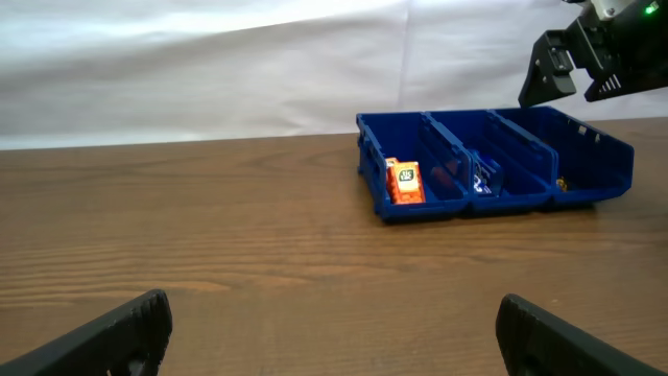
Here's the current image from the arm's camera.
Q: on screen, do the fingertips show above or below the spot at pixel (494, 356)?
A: above
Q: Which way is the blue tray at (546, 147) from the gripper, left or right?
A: right
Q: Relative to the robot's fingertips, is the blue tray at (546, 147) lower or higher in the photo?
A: higher
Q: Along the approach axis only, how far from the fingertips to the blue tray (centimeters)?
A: 30.8 centimetres
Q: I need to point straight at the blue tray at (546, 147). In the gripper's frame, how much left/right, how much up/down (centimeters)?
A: right by 23.1 centimetres; down by 5.5 centimetres
